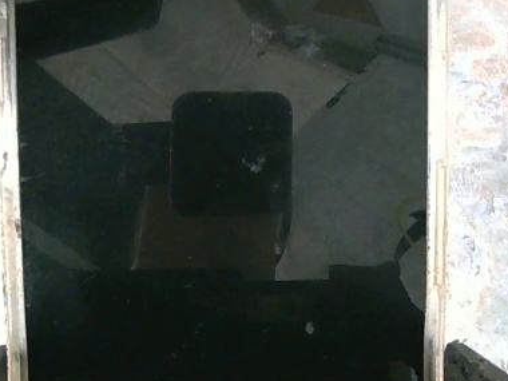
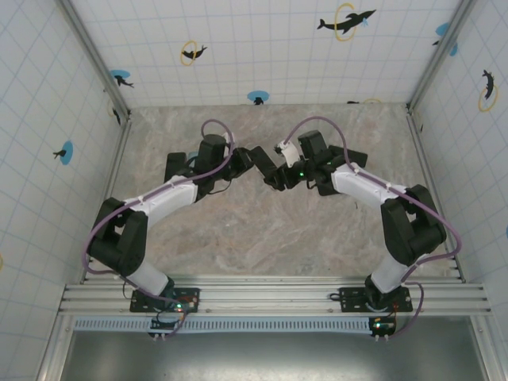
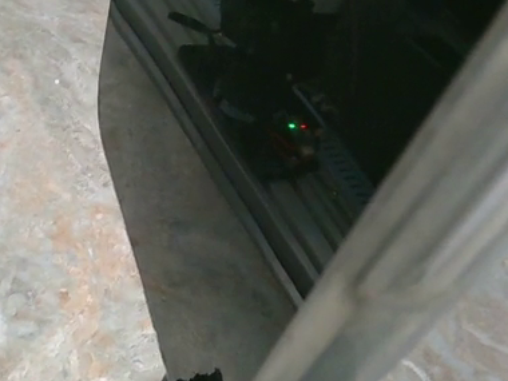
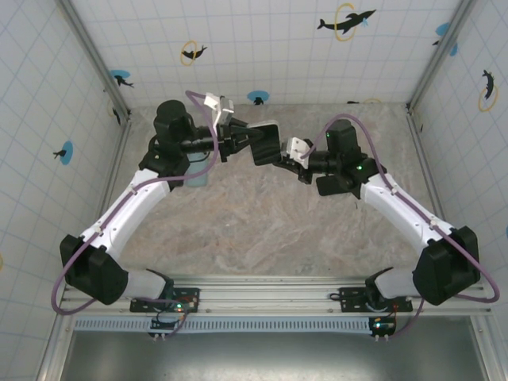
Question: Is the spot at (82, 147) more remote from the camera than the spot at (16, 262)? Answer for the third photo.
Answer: Yes.

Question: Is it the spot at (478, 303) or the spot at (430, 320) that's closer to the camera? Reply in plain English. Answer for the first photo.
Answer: Between the spot at (478, 303) and the spot at (430, 320), the one more in the foreground is the spot at (430, 320).

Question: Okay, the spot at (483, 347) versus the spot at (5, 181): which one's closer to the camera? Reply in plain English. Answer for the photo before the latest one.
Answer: The nearer to the camera, of the spot at (483, 347) and the spot at (5, 181), is the spot at (5, 181).

